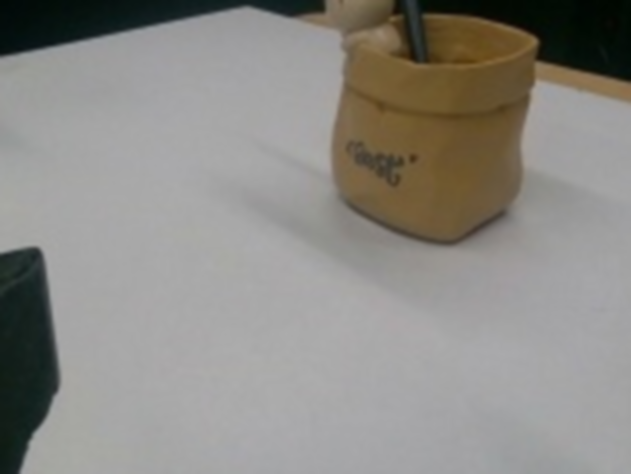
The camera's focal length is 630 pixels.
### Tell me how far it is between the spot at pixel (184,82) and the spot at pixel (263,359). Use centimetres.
It's about 31.0 cm.

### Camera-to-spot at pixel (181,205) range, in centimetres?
Roughly 30.7 cm from the viewpoint.

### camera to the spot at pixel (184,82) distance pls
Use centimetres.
46.8 cm, roughly.

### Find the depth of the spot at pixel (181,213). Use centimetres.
I'd say 29.9 cm.

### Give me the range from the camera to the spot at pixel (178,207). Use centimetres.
Roughly 30.5 cm.

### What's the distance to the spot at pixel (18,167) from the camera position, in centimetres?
Looks like 35.1 cm.

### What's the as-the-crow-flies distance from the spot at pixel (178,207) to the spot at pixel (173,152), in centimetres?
It comes to 6.8 cm.

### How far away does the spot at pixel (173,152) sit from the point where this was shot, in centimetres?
The depth is 36.2 cm.

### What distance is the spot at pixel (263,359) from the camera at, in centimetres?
That's 21.2 cm.

